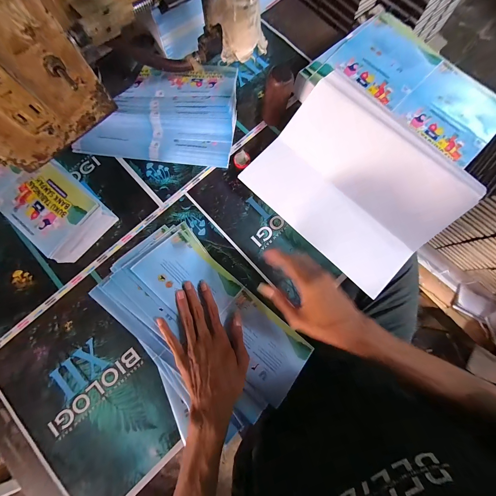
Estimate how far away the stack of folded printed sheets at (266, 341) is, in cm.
36.2
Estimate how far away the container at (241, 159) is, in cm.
43.5
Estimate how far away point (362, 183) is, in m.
0.34
